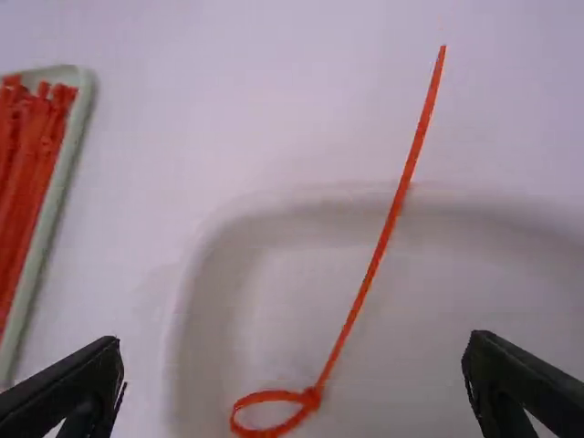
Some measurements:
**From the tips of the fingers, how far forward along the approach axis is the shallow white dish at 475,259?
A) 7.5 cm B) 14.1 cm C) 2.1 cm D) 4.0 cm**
A) 7.5 cm

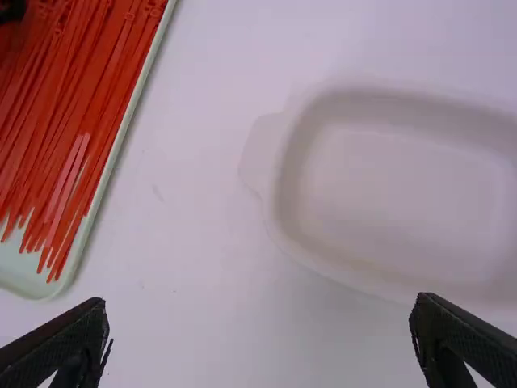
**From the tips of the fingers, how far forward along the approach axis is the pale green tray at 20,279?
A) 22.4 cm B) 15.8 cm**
B) 15.8 cm

